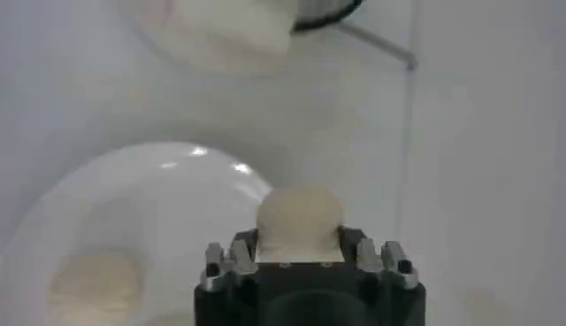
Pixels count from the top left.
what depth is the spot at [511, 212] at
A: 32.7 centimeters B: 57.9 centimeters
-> A
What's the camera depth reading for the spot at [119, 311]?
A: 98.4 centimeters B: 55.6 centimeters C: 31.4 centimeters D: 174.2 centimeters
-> C
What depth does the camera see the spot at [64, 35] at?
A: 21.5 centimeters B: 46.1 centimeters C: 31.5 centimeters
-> C
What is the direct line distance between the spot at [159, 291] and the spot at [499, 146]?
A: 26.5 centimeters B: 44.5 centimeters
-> B
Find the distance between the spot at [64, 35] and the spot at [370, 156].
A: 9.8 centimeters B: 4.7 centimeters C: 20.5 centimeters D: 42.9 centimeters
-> D
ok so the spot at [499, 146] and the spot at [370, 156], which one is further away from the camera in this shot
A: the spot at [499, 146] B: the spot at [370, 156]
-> B
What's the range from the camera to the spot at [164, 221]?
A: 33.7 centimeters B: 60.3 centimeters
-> A
